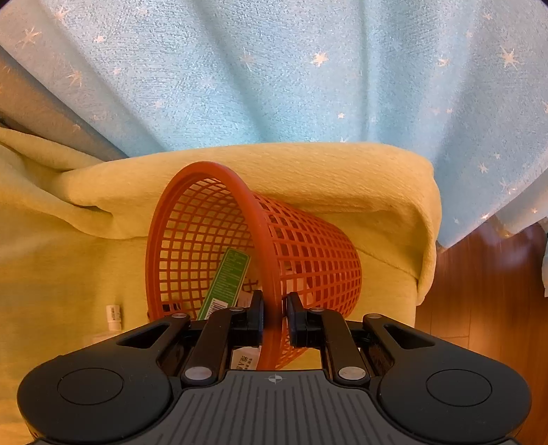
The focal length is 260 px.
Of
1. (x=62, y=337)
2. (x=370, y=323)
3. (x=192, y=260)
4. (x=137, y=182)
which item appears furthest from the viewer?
(x=62, y=337)

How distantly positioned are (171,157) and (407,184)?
0.811 ft

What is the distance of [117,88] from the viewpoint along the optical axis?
0.914 feet

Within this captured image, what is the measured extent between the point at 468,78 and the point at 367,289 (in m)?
0.334

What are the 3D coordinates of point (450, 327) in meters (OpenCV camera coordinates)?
(0.524, 0.303, 0.601)

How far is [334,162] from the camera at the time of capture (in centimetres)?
22.2

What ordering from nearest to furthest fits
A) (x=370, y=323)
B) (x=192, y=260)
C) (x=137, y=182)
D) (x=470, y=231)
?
(x=370, y=323) → (x=192, y=260) → (x=137, y=182) → (x=470, y=231)

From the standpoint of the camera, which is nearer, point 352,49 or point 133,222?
point 352,49

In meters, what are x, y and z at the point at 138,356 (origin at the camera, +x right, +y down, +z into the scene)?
(-0.037, 0.035, 0.057)

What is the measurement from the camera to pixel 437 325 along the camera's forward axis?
2.022ft

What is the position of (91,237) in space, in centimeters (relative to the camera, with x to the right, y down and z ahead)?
(-34.1, 2.3, 40.3)

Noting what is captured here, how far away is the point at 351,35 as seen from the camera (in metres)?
0.235

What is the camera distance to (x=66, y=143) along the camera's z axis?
1.176 feet

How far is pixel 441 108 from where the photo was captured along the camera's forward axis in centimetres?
31.3

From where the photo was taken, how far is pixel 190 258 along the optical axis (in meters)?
0.252

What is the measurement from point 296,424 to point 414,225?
0.876 ft

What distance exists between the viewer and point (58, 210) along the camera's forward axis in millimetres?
323

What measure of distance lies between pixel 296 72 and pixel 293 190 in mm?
158

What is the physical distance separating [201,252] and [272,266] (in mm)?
157

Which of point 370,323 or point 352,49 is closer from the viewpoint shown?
point 370,323

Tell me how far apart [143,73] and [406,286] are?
1.506 feet

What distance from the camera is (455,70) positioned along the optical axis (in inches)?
9.57

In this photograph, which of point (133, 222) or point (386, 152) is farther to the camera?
point (133, 222)
